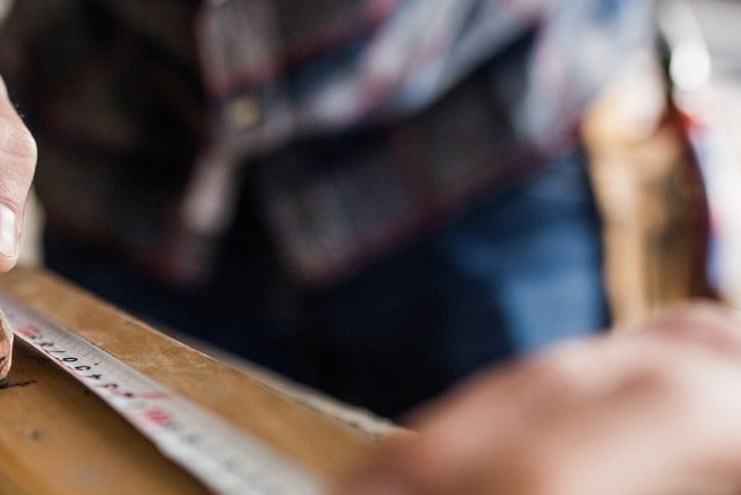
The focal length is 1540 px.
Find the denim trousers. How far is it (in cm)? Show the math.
Position in the image: (390, 296)
Edge pixels: (52, 267), (602, 275)
Size in pixels = √((602 − 52)² + (275 − 267)²) = 550 px
Actual size ≈ 29.0 cm
Distance from the camera = focal length × actual size / size in pixels = 1540 × 29.0 / 550 = 81.2 cm
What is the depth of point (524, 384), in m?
0.348
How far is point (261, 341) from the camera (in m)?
0.847
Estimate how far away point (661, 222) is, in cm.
81.6
